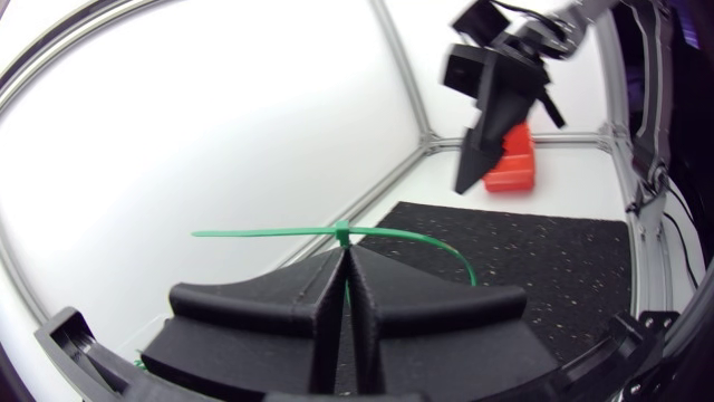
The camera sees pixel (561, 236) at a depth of 32.2 cm.
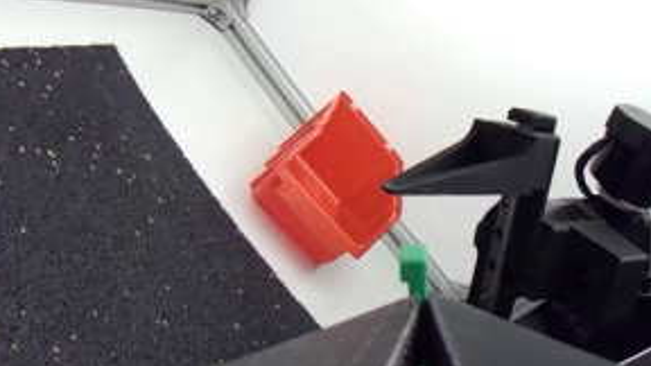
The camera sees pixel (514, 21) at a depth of 75.6 cm.
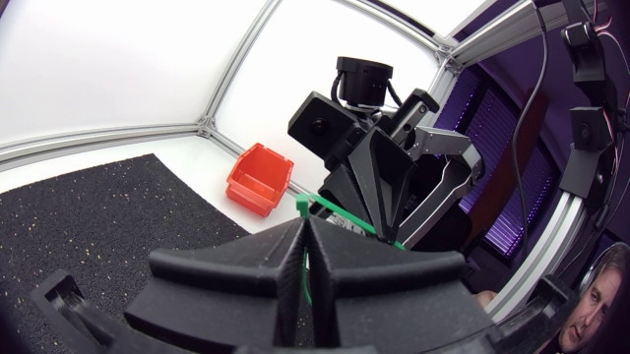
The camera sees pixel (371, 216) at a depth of 11.7 cm.
